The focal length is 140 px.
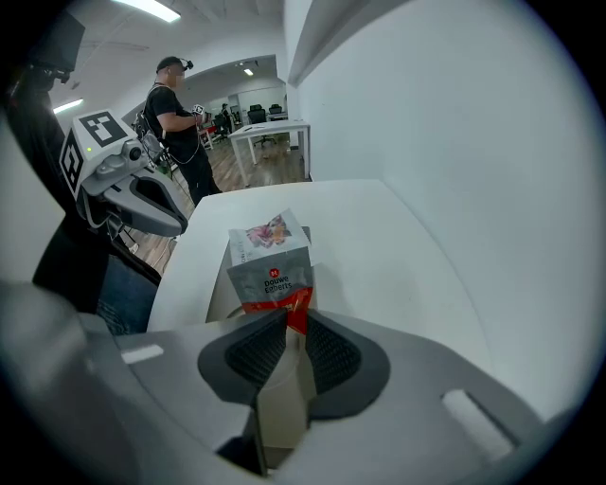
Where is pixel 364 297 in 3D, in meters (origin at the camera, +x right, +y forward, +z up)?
(0.096, 0.196, -0.088)

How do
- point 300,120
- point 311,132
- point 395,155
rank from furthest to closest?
point 300,120 > point 311,132 > point 395,155

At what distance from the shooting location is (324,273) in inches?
8.93

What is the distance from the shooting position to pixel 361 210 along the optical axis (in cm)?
32.4

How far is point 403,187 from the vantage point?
0.34 metres

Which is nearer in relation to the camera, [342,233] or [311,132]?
[342,233]

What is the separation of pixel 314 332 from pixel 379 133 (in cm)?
58.8

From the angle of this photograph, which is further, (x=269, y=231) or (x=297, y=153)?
(x=297, y=153)

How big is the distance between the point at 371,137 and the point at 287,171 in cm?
198.2

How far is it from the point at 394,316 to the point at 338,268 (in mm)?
115

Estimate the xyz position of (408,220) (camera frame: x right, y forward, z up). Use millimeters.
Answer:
(263, 297, 47)

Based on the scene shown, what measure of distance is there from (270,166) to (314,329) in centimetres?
280.2

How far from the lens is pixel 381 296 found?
19.5 cm

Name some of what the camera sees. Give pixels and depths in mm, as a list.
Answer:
- grey-and-red packet (276, 279): 112 mm

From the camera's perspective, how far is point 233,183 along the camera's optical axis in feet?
7.20

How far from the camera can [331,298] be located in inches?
7.85

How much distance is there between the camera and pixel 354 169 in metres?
0.63

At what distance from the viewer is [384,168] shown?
0.41 metres
